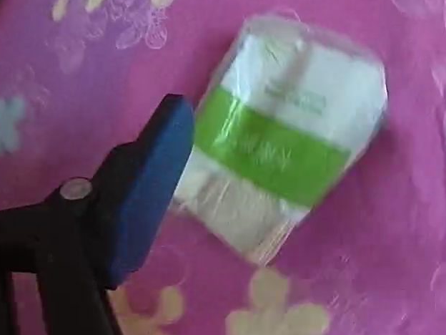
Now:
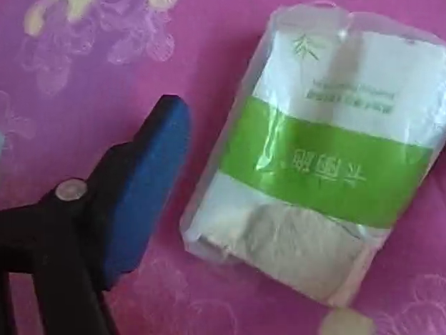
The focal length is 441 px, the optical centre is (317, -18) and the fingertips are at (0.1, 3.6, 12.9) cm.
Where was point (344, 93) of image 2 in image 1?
[288, 93]
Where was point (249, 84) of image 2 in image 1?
[219, 75]
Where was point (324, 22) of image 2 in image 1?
[287, 31]
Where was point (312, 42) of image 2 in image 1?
[275, 46]
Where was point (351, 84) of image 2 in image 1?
[295, 86]
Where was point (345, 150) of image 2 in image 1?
[281, 139]
